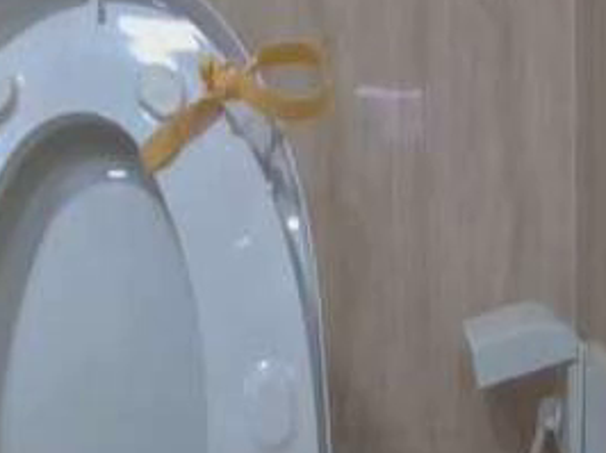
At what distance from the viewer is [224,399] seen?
1.784 feet

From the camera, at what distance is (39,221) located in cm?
62.8

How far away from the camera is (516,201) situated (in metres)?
0.862

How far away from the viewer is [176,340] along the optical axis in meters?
0.612

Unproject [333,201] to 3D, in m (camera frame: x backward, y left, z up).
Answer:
(-0.878, -0.039, 0.021)

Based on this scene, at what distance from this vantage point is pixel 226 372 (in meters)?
0.548

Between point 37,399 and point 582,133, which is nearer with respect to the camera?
point 37,399

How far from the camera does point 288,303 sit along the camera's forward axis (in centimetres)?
55.1

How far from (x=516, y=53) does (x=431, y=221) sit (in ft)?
0.594

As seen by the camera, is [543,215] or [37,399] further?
[543,215]

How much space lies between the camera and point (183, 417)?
60.8 cm

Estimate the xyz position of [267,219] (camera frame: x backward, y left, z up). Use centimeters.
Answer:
(-56.7, 2.4, 0.3)

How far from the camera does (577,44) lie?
0.842 meters

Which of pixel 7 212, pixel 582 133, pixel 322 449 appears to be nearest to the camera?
pixel 322 449

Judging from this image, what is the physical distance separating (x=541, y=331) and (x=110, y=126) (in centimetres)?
43.2

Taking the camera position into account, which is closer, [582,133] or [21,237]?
[21,237]

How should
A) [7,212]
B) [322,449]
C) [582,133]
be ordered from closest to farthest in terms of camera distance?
[322,449] < [7,212] < [582,133]

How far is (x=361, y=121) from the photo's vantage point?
87.0 cm

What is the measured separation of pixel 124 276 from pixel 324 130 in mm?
316

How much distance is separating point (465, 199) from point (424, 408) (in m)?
0.198

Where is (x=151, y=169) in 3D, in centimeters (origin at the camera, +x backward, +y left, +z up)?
(-58.6, 10.9, 3.1)

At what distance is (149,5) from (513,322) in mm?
428

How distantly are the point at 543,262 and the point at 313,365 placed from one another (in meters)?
0.434
